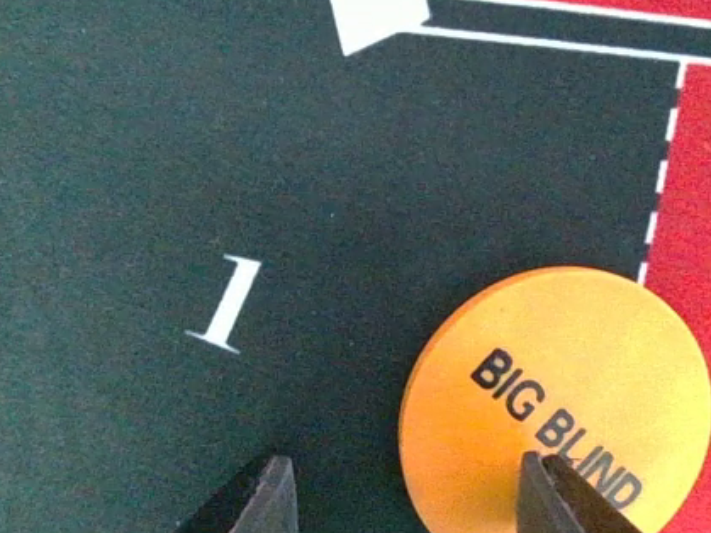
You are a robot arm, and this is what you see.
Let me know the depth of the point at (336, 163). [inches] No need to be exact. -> 3 inches.
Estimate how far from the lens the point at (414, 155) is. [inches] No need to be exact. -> 4 inches.
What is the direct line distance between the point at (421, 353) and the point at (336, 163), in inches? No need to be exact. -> 1 inch.
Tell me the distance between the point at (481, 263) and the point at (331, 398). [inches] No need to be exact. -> 1 inch.
